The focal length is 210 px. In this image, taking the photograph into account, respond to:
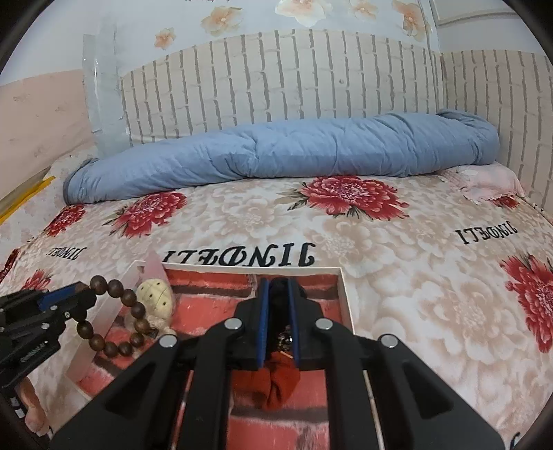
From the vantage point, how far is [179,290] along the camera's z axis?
289 millimetres

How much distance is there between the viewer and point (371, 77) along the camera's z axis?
2.605 ft

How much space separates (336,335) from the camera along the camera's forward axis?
0.07 metres

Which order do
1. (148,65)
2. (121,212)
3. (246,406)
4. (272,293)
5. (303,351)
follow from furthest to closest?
1. (148,65)
2. (121,212)
3. (246,406)
4. (272,293)
5. (303,351)

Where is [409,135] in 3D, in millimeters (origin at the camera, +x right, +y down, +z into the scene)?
(442, -307, 567)

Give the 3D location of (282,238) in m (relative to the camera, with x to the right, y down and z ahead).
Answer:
(0.009, 0.020, 0.383)

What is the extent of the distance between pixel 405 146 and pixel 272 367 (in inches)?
27.42

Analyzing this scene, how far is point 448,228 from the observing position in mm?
350

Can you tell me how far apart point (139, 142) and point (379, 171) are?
122.9 cm

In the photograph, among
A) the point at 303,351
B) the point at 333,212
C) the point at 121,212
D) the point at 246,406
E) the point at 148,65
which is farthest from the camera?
the point at 148,65

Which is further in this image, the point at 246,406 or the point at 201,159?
the point at 201,159

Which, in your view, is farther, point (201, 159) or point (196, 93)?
point (196, 93)

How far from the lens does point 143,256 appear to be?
36.7 centimetres

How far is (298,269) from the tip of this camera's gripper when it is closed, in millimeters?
153

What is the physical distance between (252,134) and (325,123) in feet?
0.88

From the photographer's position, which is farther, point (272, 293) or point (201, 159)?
point (201, 159)

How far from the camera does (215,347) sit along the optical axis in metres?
0.06

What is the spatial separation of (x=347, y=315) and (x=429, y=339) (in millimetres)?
114

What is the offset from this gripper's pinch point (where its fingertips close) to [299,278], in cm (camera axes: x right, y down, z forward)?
(2.9, 3.3, 15.3)

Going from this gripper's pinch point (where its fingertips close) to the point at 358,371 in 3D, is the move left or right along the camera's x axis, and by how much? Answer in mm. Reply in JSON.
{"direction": "right", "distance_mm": 23}

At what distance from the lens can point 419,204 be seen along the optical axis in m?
0.45

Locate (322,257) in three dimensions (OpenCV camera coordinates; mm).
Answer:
(73, 49, 338)

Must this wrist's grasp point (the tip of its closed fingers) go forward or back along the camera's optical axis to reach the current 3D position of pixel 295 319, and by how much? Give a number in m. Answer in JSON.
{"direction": "back", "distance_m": 0.049}

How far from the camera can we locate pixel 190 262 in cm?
34.9

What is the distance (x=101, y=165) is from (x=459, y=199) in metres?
1.37

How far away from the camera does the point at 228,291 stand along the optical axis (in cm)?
28.9

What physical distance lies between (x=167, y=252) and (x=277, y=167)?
398 mm
